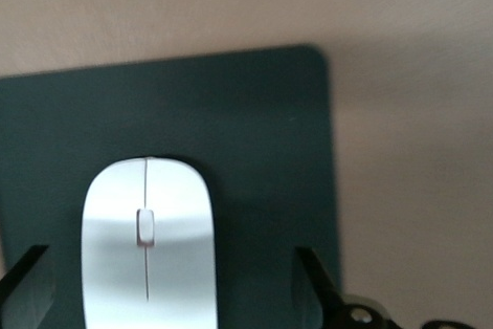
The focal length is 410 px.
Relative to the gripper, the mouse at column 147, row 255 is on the left.
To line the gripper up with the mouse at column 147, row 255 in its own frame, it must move 0.6 cm up.
